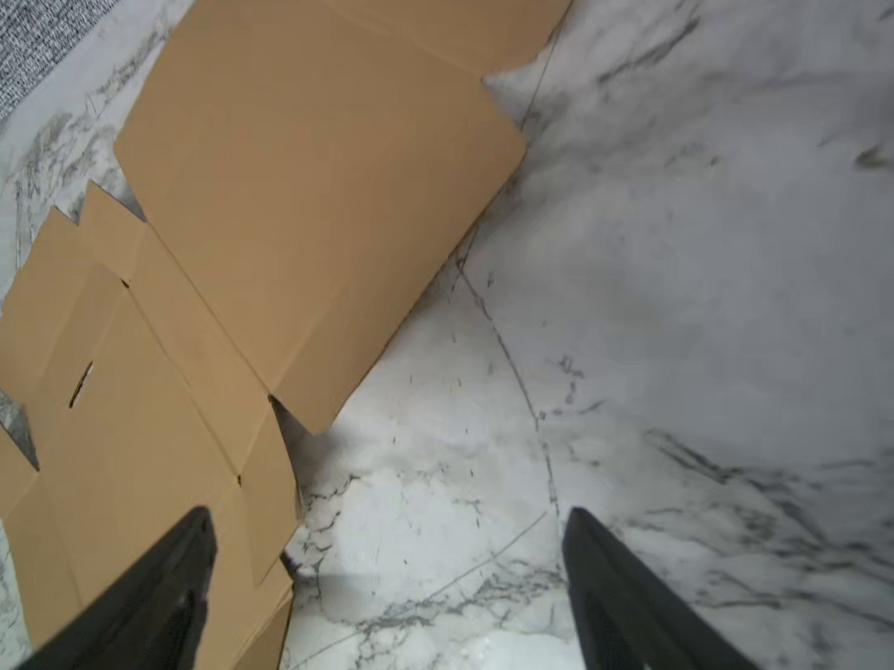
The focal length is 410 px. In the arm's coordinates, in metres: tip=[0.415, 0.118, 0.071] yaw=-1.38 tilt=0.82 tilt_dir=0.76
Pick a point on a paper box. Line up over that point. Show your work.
Paper box: pixel (298, 168)
Going straight down, the gripper lands at: (480, 488)
Error right in the image ≈ -0.078 m
Error up in the image ≈ 0.127 m
Image right, in the arm's axes = (cos(yaw), sin(yaw)) = (cos(-1.38), sin(-1.38)) = (0.190, -0.982)
Image up, in the arm's axes = (-sin(yaw), cos(yaw)) = (0.982, 0.190)
Move = error right × image right + error up × image up = -0.078 × (0.190, -0.982) + 0.127 × (0.982, 0.190) = (0.110, 0.101) m
Target = tip + move = (0.415, 0.118) + (0.110, 0.101) = (0.525, 0.219) m
Distance to move = √(0.110² + 0.101²) = 0.149 m
Already lined up (within 0.02 m)? 0.149 ≥ 0.02, so no
